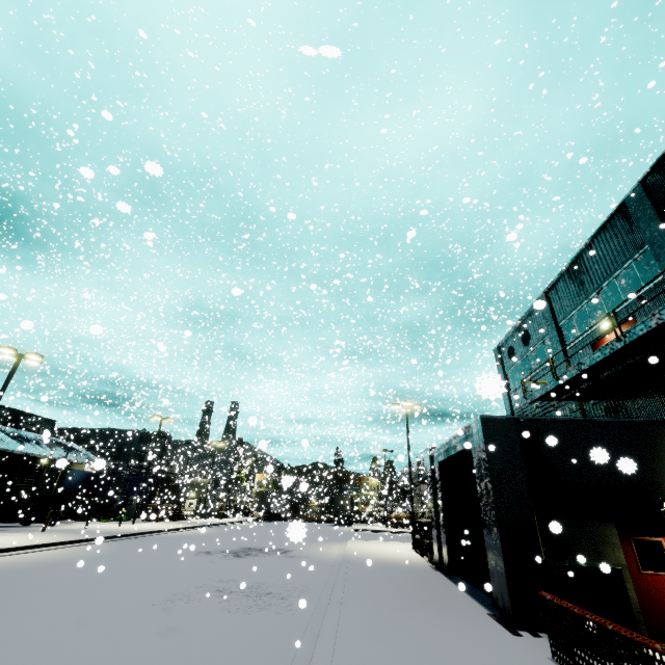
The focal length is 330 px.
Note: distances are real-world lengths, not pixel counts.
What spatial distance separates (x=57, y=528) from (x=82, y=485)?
54.1ft

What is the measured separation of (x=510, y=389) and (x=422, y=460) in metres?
34.6

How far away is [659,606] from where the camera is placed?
788cm

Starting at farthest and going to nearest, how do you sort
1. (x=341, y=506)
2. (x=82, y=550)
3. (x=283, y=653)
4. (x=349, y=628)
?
(x=341, y=506) > (x=82, y=550) > (x=349, y=628) > (x=283, y=653)

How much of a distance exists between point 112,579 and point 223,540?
14.4 m

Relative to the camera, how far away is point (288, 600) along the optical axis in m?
10.2

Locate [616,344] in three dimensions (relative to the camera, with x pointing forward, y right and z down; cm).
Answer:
(1123, 960, 40)

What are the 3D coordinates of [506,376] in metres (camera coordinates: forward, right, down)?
(26.70, 13.98, 3.55)

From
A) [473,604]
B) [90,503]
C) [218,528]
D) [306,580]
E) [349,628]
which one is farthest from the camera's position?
[90,503]

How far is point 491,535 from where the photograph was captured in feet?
29.5

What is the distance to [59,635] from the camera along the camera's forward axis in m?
6.88

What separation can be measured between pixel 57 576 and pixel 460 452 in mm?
15151

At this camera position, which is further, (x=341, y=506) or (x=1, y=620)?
(x=341, y=506)

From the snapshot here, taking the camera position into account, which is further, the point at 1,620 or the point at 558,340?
the point at 558,340

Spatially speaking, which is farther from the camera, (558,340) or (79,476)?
(79,476)

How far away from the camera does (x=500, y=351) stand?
2772 centimetres

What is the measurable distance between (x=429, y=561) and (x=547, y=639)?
11.4m

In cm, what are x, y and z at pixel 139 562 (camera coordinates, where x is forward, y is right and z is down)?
(1491, -864, 1032)

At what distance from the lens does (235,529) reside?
3494 centimetres

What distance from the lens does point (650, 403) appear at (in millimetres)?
13508

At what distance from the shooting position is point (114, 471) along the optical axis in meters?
40.5

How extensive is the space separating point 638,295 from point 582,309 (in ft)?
12.4

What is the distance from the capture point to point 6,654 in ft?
19.7
